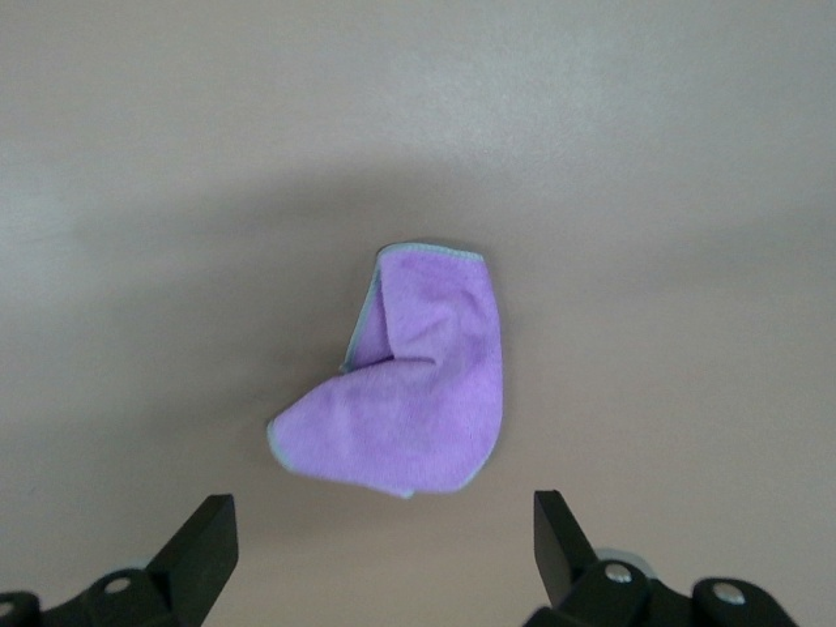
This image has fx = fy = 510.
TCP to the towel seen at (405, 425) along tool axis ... 18.3 cm.
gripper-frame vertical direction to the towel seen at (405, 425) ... Down.
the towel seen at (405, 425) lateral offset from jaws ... Right: 0.2 cm.
